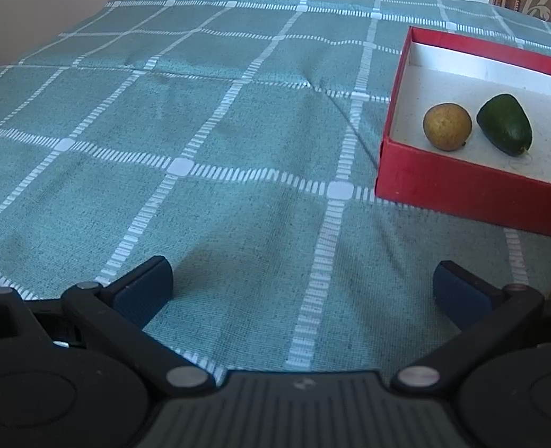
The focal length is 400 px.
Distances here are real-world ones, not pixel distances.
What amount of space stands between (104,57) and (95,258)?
24.6 centimetres

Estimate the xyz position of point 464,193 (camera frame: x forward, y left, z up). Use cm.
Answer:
(16.6, -8.6, 1.2)

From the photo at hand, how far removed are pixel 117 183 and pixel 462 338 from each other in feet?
0.608

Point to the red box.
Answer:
[499, 197]

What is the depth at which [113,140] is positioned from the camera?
0.233 m

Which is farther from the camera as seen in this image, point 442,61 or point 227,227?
point 442,61

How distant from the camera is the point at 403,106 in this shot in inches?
9.86

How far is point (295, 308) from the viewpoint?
5.89 inches

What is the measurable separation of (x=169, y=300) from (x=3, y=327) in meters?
0.072

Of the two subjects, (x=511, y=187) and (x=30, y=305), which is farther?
(x=511, y=187)

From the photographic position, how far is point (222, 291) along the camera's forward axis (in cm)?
15.6

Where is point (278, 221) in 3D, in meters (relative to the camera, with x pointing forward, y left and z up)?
(0.182, -0.001, 0.001)

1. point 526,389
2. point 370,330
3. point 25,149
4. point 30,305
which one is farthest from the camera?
point 25,149

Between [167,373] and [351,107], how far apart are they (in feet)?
0.739

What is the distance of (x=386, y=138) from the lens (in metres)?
0.165

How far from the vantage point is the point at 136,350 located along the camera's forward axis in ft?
0.241

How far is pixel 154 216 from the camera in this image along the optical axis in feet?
0.609

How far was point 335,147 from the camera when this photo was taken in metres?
0.222
